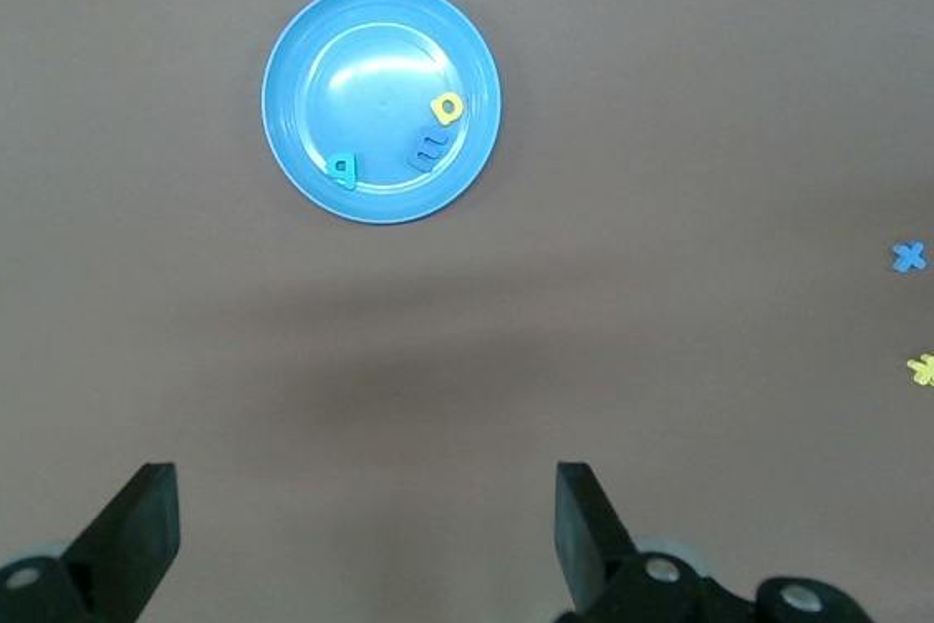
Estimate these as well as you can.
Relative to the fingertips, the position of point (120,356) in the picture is higher.
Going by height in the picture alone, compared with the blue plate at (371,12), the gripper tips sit lower.
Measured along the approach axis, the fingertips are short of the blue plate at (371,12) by 15.2 inches.
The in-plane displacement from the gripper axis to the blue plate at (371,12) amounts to 0.8 inches to the left and 8.4 inches up.
